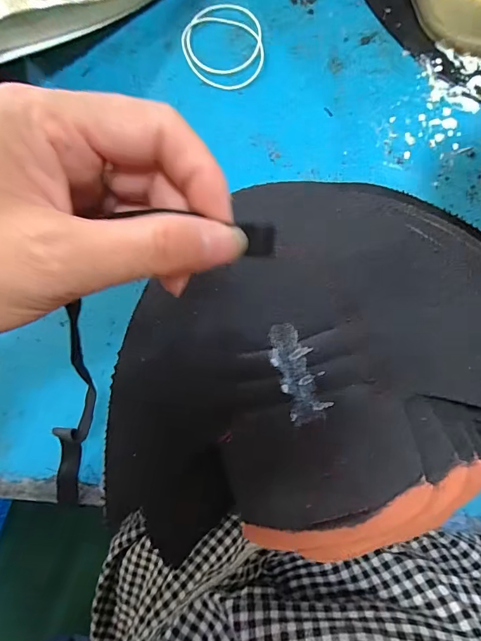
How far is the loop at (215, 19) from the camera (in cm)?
28.3
